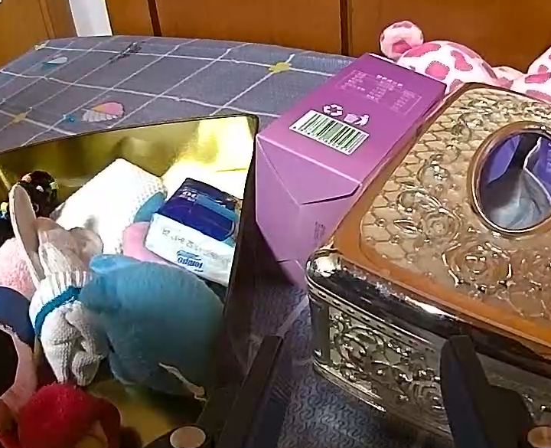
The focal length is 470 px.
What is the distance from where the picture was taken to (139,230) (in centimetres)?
27.8

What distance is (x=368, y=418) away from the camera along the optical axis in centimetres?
21.0

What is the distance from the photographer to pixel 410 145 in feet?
0.660

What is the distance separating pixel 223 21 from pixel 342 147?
1.795 ft

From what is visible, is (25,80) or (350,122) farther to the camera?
(25,80)

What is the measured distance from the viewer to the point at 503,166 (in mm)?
184

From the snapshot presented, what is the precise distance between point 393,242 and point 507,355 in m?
0.055

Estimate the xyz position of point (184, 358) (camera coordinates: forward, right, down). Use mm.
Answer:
(203, -42, 59)

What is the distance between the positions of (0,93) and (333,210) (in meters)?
0.727

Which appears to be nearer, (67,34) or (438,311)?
(438,311)

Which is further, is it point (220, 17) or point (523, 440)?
point (220, 17)

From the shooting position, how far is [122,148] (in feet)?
1.262

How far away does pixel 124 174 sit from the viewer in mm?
359

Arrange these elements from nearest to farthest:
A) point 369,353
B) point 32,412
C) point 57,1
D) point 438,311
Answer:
point 438,311, point 369,353, point 32,412, point 57,1

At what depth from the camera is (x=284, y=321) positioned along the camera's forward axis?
26.5cm

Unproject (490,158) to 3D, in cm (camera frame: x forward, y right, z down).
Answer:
(18.6, 9.1, -2.9)

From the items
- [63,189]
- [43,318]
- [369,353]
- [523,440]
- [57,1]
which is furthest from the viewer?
[57,1]

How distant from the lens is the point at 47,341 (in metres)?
0.225

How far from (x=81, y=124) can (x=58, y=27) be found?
1686mm

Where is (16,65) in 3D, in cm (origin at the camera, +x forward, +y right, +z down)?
(80.6, -53.4, -30.7)

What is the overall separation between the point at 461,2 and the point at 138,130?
36.2cm

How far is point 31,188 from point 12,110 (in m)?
0.363

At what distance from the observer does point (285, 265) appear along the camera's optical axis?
0.273 meters
